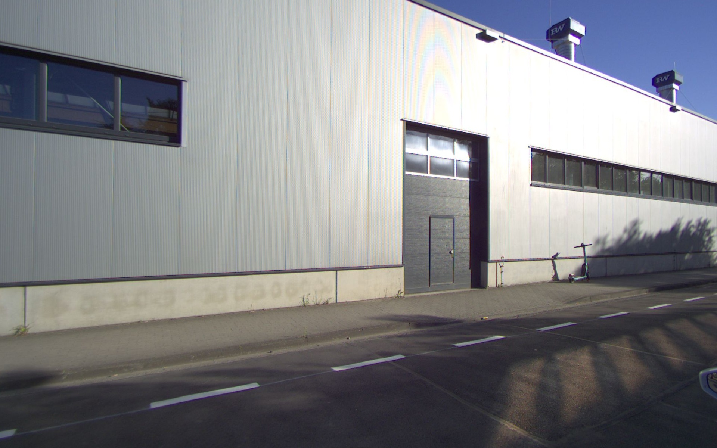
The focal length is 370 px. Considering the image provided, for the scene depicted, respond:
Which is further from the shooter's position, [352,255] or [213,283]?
[352,255]

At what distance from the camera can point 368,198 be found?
870cm

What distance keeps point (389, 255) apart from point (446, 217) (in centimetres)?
238

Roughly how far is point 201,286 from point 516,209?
9171mm

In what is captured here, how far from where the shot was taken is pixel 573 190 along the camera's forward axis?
42.8 ft

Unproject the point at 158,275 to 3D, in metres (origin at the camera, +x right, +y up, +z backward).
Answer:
(-3.56, -0.83, -6.46)

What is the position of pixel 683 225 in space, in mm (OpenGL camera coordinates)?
(15510, 74, -17702)

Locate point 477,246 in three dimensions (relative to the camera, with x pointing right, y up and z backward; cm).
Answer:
(345, -58, -1092)

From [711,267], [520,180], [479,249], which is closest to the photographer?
[479,249]

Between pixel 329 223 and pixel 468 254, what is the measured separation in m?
4.68

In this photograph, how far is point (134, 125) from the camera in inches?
737

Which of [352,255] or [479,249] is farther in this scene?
[479,249]

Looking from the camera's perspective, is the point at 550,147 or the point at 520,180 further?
the point at 550,147

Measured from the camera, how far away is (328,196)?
815 centimetres

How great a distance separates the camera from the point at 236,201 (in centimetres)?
714

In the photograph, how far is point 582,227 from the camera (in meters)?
13.3

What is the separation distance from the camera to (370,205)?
869cm

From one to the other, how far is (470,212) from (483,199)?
1.66 feet

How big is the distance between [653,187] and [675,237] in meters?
2.60

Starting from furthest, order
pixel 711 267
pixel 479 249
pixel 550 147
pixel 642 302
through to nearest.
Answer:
pixel 711 267, pixel 550 147, pixel 479 249, pixel 642 302

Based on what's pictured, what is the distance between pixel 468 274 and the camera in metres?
10.7

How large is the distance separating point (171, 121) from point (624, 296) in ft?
36.1

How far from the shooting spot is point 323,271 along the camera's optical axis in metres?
8.10
